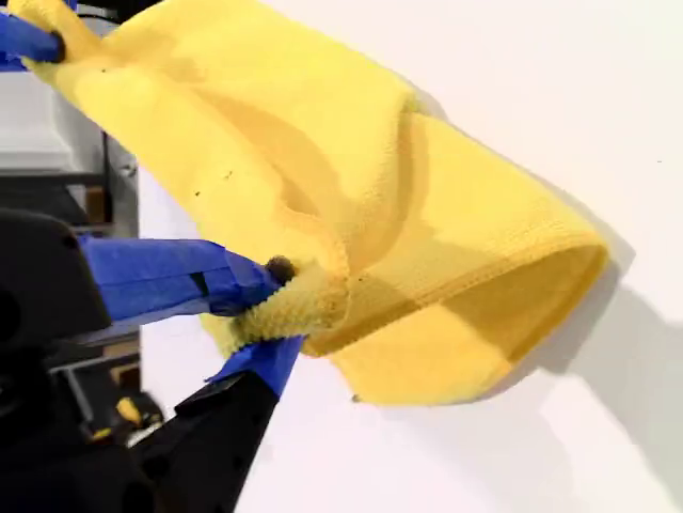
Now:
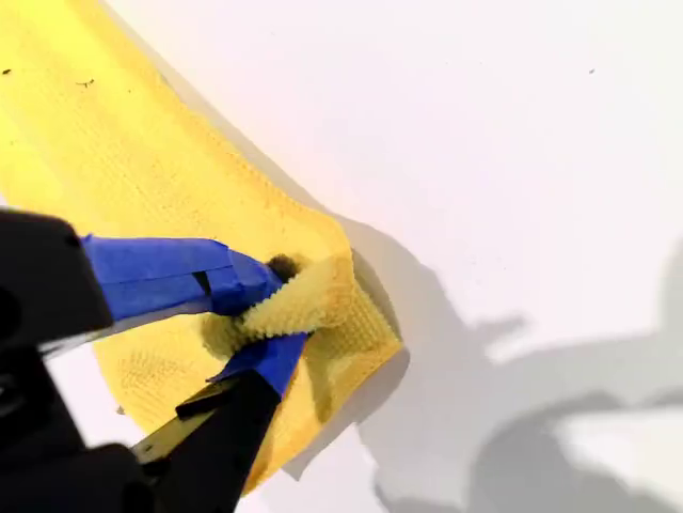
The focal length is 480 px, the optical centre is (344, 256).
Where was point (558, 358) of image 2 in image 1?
out of view
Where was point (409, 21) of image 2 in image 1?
[586, 140]
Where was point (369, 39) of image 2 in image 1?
[557, 154]
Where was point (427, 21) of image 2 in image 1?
[600, 139]
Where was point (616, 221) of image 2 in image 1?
out of view
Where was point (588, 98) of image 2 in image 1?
out of view
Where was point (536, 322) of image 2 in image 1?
out of view
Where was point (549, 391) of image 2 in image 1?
out of view
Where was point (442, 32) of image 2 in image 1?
[612, 145]
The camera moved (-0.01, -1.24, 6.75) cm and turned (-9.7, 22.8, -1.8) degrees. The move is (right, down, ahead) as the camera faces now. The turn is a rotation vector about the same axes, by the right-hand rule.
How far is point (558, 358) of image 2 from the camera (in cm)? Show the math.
Match in image 1: out of view, so can't triangulate
Estimated depth ≈ 13.1 cm
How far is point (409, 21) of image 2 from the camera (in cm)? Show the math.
Match in image 1: (586, 140)
Lens distortion: small
Without the rotation = (586, 140) rotated by (9.7, -22.8, 1.8) degrees = (388, 71)
Parallax in y = 71 − 21 = 50 px
Pixels from centre = 71 − 256 = -185 px
Depth = (focal length × move down − pixels from centre × move ahead) ÷ parallax = (480 × (-1.24) − (-185) × 6.75) ÷ 50 = (-595.2 − (-1248.75)) ÷ 50 = 653.55 ÷ 50 = 13.1 cm
